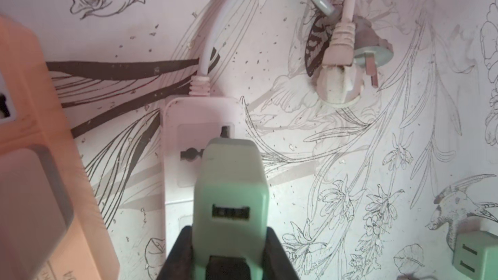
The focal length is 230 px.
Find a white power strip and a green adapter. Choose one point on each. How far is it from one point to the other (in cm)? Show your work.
White power strip: pixel (196, 118), depth ≈ 13.1 cm
Green adapter: pixel (231, 191), depth ≈ 7.4 cm
Gap in the image plane ≈ 2.7 cm
Depth gap = 13.1 - 7.4 = 5.7 cm
Straight-line distance = √(gap in the image plane² + depth gap²) = √(2.7² + 5.7²) = 6.3 cm
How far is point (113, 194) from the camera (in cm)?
14.8
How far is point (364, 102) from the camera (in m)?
0.208
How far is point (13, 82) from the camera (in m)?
0.104
